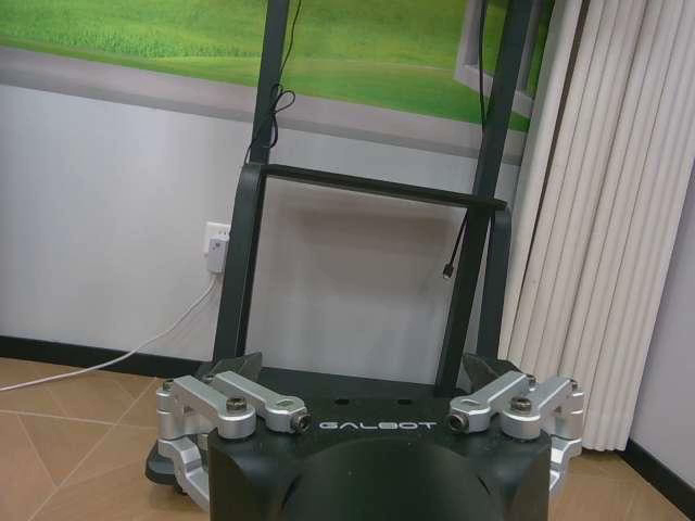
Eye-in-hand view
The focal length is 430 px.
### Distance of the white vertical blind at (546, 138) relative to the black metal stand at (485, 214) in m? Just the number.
0.212

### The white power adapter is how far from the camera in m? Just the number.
1.046

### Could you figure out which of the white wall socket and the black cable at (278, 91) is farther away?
white wall socket

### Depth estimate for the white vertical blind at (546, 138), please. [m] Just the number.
0.940

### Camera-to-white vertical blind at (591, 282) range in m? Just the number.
0.984

